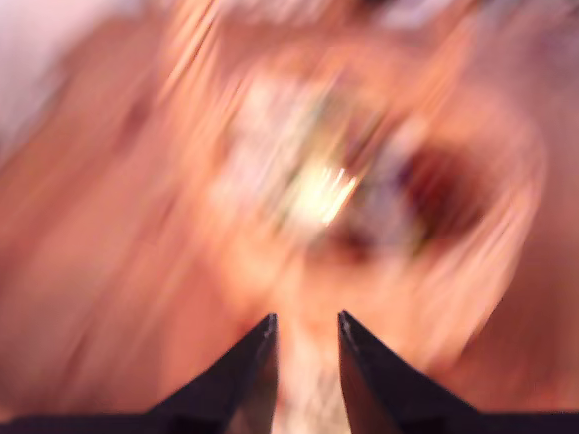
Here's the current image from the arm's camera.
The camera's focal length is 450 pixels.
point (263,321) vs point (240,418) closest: point (240,418)
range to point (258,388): 10 cm
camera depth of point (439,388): 9 cm
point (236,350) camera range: 11 cm
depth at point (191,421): 6 cm
